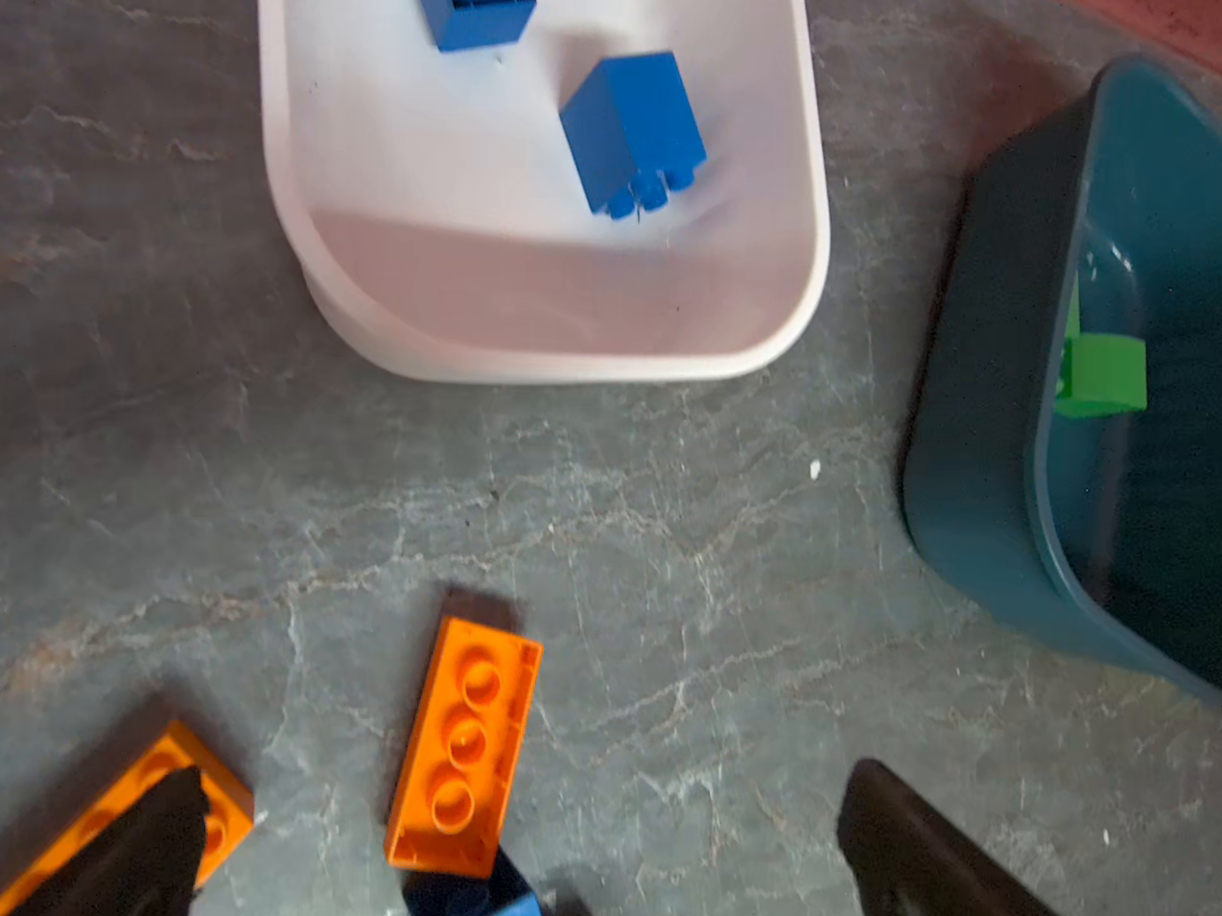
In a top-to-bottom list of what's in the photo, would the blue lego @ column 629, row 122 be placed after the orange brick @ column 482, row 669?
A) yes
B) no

B

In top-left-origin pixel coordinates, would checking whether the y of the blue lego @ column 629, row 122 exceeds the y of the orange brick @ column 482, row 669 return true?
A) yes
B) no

B

